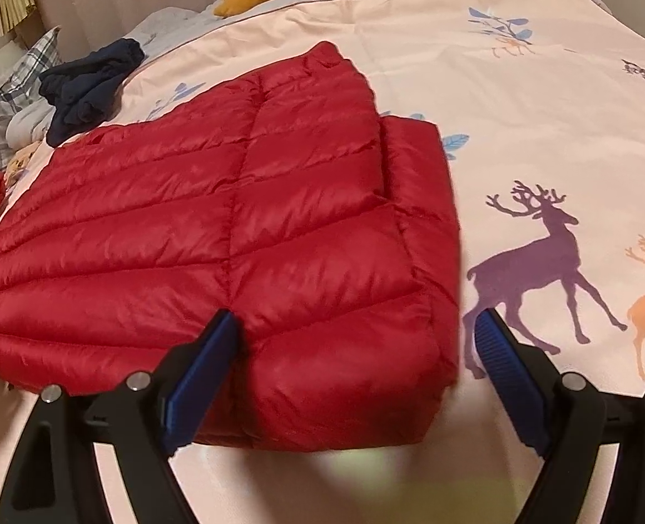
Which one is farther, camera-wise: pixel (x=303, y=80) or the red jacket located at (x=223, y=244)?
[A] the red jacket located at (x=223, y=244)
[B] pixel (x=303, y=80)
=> B
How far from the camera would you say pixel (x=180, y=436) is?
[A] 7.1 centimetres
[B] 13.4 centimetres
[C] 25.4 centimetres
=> A
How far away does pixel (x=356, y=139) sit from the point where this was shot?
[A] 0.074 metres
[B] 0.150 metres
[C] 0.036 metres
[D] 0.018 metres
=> B
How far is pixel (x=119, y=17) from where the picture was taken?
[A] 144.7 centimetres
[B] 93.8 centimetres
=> B
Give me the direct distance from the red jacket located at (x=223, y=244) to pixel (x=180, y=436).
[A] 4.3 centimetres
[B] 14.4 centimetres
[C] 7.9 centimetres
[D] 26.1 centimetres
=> C
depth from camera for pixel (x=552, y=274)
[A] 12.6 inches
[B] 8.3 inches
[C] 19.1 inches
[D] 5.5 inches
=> D
